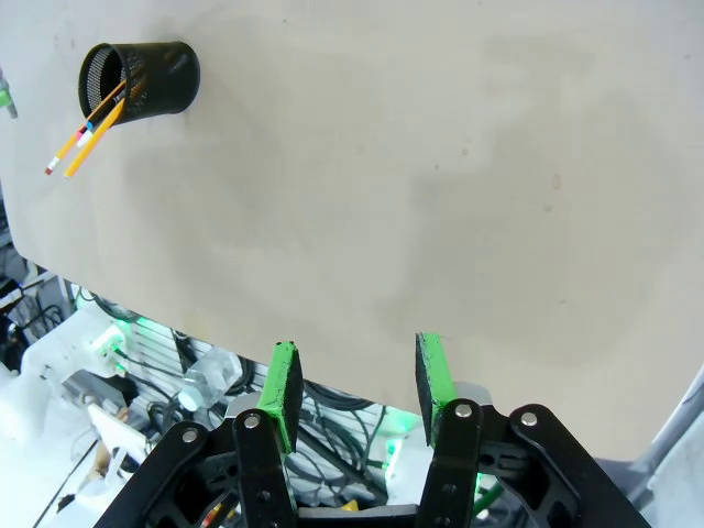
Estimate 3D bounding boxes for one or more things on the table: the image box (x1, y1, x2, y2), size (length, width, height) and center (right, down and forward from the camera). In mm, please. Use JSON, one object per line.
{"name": "black mesh pencil cup", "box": [78, 42, 200, 124], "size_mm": [89, 72, 93], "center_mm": [-205, -183, 321]}

